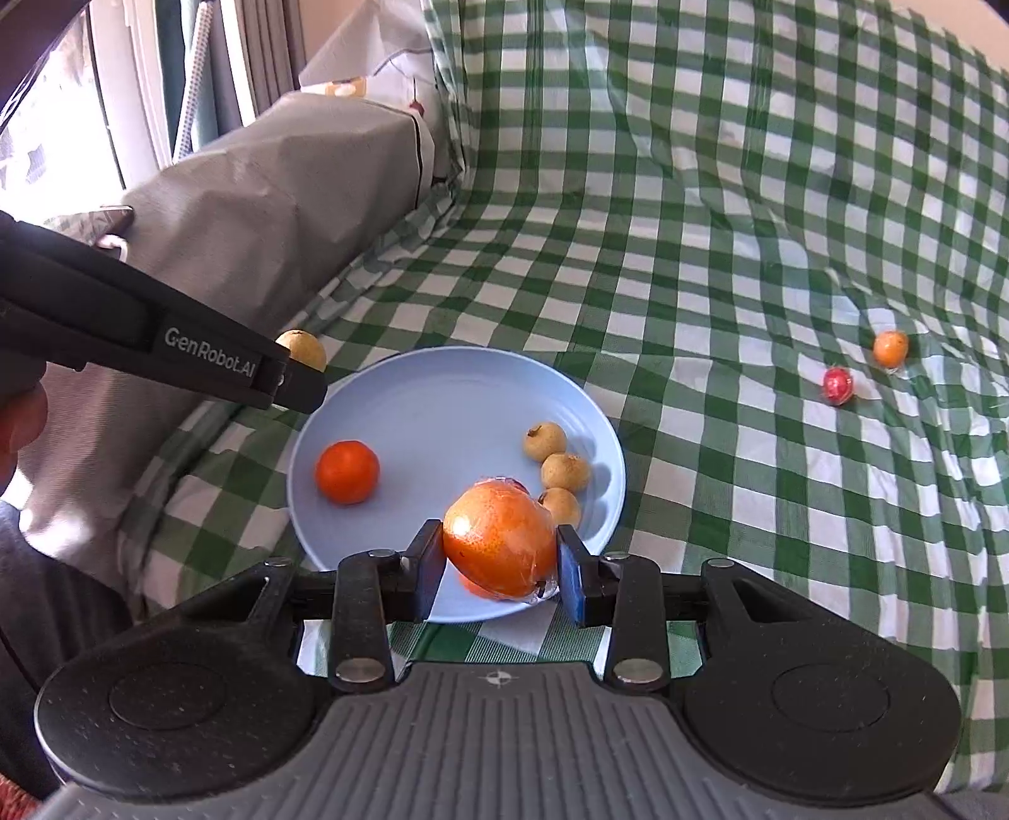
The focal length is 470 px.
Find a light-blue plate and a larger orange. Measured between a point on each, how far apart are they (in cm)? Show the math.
Light-blue plate: at (443, 417), depth ~ 30.4 cm
Larger orange: at (499, 539), depth ~ 11.9 cm
Offset across the image ~ 5.0 cm
Depth offset = 30.4 - 11.9 = 18.5 cm
Straight-line distance = sqrt(offset across the image**2 + depth offset**2) = sqrt(5.0**2 + 18.5**2) = 19.2 cm
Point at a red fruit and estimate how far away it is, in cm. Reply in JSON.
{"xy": [839, 388], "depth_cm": 31.3}
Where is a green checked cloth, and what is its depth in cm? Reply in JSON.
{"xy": [692, 206], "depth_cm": 46.0}
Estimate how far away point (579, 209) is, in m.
0.501
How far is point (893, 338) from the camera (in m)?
0.337
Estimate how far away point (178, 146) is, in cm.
49.8
